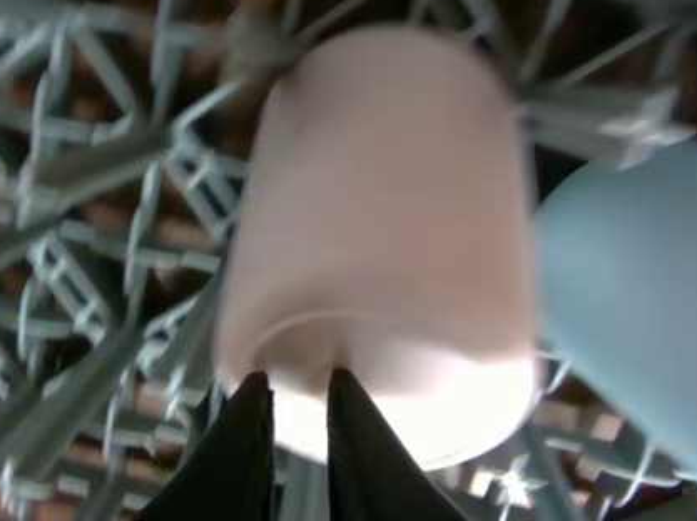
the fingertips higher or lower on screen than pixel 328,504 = Higher
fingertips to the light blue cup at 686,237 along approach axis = 0.036 meters
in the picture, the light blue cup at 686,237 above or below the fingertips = Above
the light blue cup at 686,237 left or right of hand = Right
